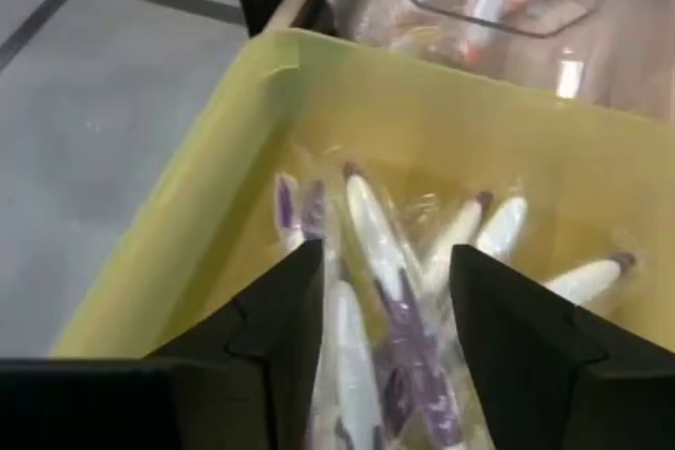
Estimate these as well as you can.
[request] How far from the tips of my gripper is the yellow bin near (633,185)?
[reply] Looks like 13.1cm.
